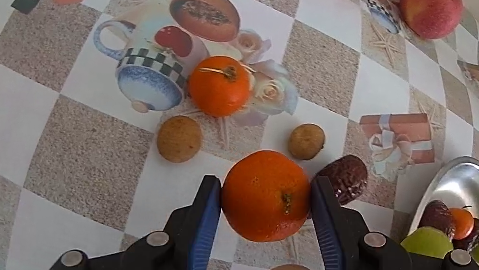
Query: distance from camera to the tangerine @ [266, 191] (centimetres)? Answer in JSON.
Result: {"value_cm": 11}
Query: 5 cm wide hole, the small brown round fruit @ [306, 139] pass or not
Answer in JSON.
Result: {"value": true}
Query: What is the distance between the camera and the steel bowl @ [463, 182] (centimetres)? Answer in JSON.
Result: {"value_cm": 26}
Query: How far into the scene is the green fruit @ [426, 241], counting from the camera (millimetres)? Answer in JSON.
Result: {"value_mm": 135}
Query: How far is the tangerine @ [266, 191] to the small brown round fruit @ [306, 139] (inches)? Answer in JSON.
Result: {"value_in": 3}
